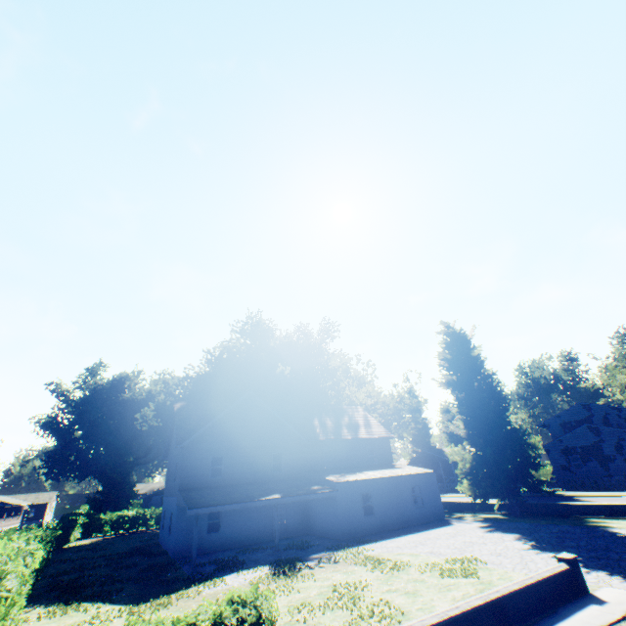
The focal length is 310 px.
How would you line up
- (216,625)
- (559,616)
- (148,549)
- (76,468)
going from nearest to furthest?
(216,625) < (559,616) < (148,549) < (76,468)

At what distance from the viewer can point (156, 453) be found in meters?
65.1

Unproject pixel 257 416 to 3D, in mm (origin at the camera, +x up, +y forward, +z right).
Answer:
(-9025, 27375, -4833)

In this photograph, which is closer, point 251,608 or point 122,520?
point 251,608

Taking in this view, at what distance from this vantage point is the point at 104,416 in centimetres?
5778

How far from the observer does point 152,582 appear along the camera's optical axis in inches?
609

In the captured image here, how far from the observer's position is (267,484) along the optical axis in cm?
2389

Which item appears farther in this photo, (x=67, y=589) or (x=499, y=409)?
(x=499, y=409)

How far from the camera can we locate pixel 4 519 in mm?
54250

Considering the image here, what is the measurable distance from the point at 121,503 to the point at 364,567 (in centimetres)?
5961

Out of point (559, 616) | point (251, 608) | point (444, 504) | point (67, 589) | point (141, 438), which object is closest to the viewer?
point (251, 608)

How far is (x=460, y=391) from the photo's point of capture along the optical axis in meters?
27.3

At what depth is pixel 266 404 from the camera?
91.2 feet

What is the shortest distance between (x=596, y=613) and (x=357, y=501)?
1656 cm

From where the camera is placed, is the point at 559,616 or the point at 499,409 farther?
the point at 499,409

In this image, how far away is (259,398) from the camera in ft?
91.0

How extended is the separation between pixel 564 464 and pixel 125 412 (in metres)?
68.5

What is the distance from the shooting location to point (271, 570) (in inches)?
601

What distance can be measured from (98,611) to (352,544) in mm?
13138

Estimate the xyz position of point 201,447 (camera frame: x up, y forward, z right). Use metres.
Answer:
(-10.41, 24.23, -8.67)

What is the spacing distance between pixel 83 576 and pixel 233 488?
9051mm

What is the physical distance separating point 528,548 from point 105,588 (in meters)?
20.5

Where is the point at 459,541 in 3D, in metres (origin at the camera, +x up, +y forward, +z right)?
(-12.74, 17.45, 8.15)
